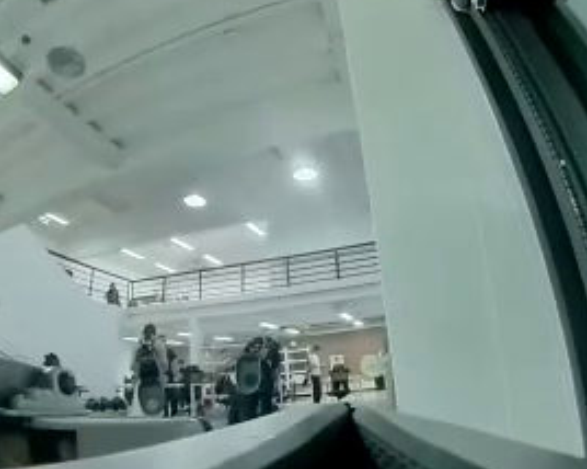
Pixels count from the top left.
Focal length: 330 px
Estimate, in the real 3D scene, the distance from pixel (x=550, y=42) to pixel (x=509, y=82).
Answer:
approximately 11.5 centimeters
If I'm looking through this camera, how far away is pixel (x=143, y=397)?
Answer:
approximately 342.6 centimeters
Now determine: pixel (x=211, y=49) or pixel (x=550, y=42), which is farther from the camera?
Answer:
pixel (x=211, y=49)
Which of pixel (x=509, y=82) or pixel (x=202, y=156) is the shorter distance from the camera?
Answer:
pixel (x=509, y=82)
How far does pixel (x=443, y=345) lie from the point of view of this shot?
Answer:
approximately 39.4 centimeters
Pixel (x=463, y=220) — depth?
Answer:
approximately 44.2 centimeters
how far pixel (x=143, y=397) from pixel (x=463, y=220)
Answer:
approximately 400.8 centimeters
